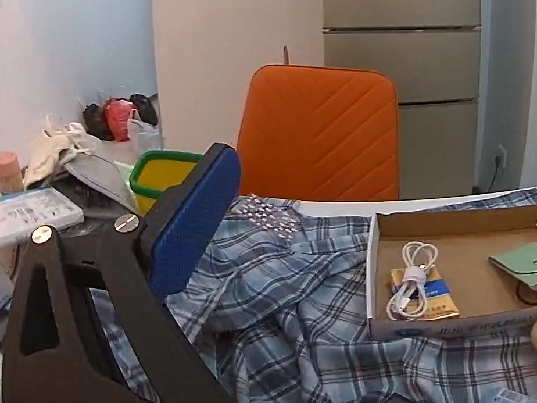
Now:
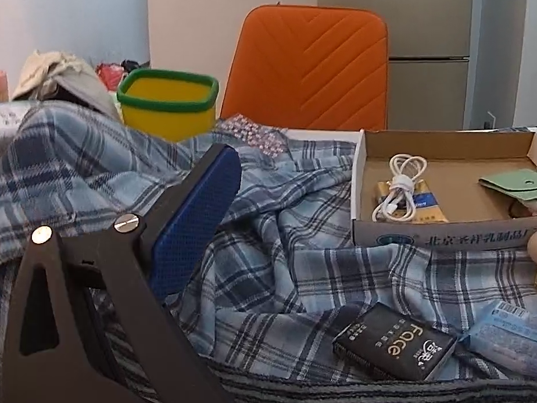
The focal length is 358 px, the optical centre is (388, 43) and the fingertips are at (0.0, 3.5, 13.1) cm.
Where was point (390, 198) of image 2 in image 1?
[403, 289]
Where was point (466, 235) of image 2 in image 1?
[475, 325]
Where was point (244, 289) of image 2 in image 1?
[273, 379]
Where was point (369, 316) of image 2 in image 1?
out of view
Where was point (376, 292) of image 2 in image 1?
[392, 379]
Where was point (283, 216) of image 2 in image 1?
[302, 307]
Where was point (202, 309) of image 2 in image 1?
[239, 401]
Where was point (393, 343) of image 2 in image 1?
out of view
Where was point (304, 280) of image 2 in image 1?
[327, 370]
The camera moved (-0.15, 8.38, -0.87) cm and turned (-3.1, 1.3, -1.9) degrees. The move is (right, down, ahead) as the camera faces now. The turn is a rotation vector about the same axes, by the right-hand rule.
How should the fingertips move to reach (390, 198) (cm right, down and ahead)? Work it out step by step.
Same point in image 1: (403, 289)
Lens distortion: too large to triangulate
Depth ≈ 31.5 cm
Right of the camera ≈ 0.2 cm
Down from the camera ≈ 14.6 cm
From the fingertips = (right, down, depth) − fingertips = (0.2, 14.6, 31.5) − (0.0, 3.5, 13.1) = (0.2, 11.1, 18.4) cm
Between the fingers? no
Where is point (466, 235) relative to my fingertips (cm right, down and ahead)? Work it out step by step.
Same point in image 1: (475, 325)
Lens distortion: too large to triangulate
Depth ≈ 27.2 cm
Right of the camera ≈ 6.8 cm
Down from the camera ≈ 16.6 cm
From the fingertips = (right, down, depth) − fingertips = (6.8, 16.6, 27.2) − (0.0, 3.5, 13.1) = (6.8, 13.1, 14.1) cm
Between the fingers? no
